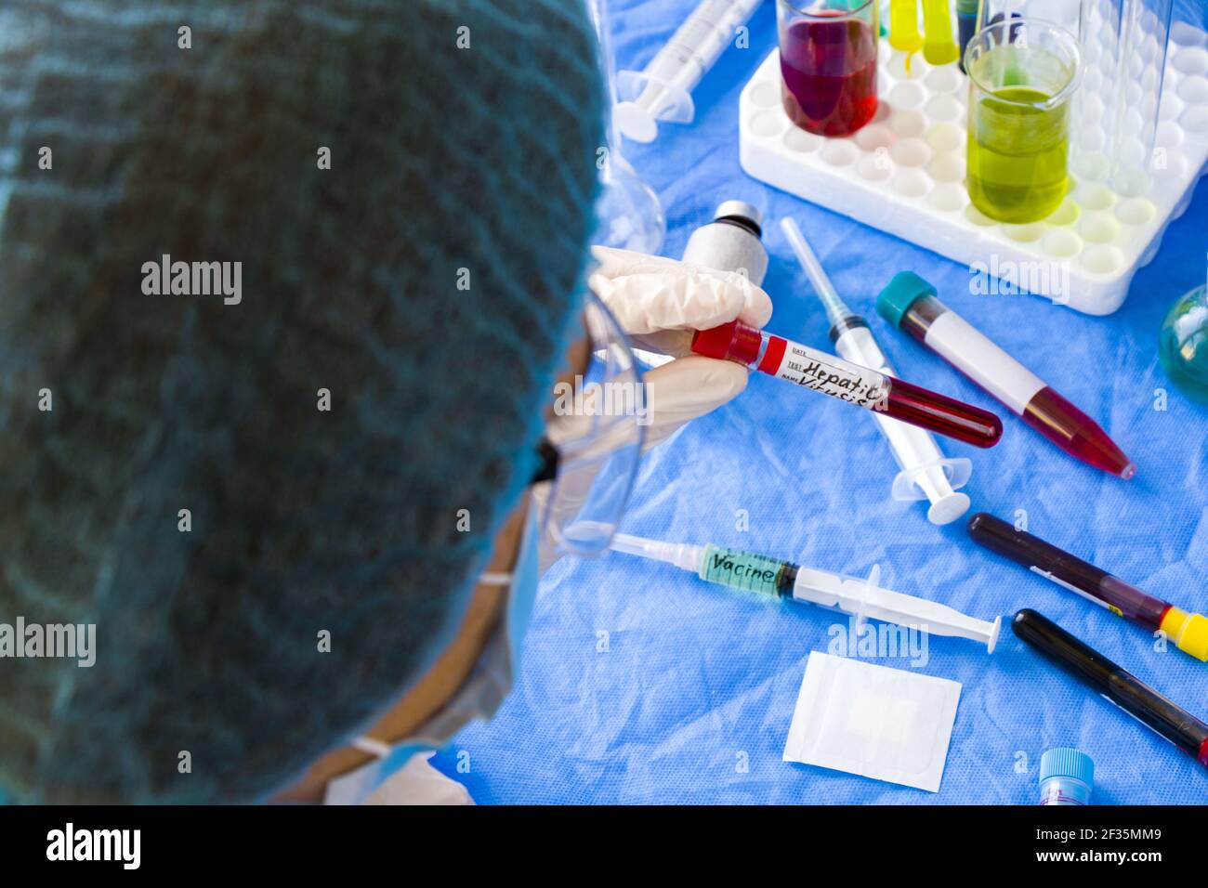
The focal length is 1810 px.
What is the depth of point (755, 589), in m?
0.593
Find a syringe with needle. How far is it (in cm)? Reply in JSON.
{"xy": [812, 589], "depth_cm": 58.5}
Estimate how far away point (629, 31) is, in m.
0.740
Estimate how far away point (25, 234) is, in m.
0.392
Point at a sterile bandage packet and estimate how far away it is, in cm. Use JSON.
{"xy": [873, 722], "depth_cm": 56.4}
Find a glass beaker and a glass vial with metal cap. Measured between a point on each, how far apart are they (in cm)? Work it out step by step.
Glass beaker: at (1021, 117), depth ~ 61.0 cm
Glass vial with metal cap: at (731, 241), depth ~ 64.1 cm
Offset across the image ~ 10.3 cm
Depth offset = 64.1 - 61.0 = 3.1 cm
Distance = sqrt(offset across the image**2 + depth offset**2) = sqrt(10.3**2 + 3.1**2) = 10.8 cm
